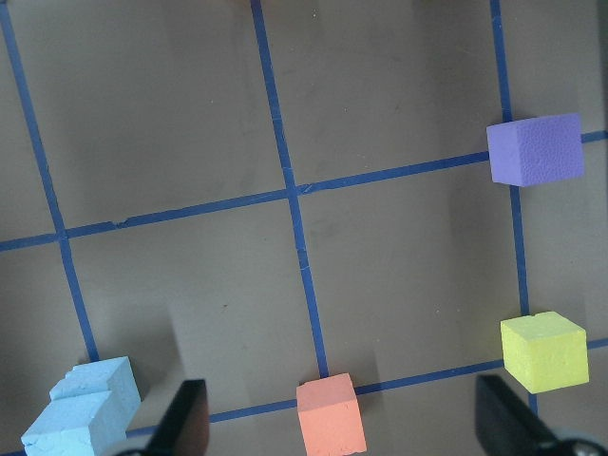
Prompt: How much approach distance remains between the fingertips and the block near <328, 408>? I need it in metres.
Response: 0.269m along the approach axis.

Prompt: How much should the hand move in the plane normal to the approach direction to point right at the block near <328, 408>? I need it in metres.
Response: Go 0.010m to the right and 0.154m down.

